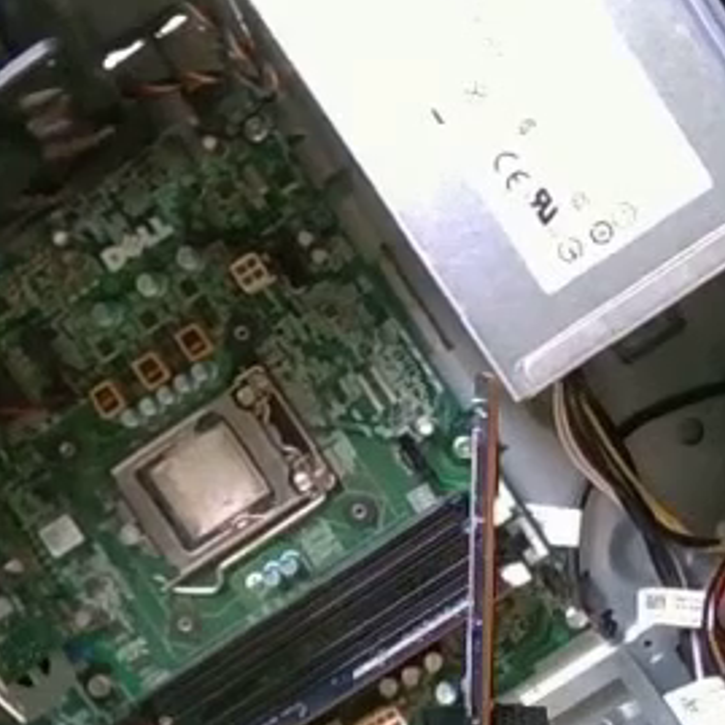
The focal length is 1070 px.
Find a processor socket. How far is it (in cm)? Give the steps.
Position in the image: (238, 473)
Edge pixels: (143, 530), (300, 425)
Span in pixels = sqrt((300 - 143)^2 + (530 - 425)^2) = 189 px
Real span ≈ 6.7 cm
Depth = focal length * real span / span in pixels = 1070 * 6.7 / 189 = 37.9 cm
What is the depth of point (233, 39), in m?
0.301
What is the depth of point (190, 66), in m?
0.331
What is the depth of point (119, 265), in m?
0.373
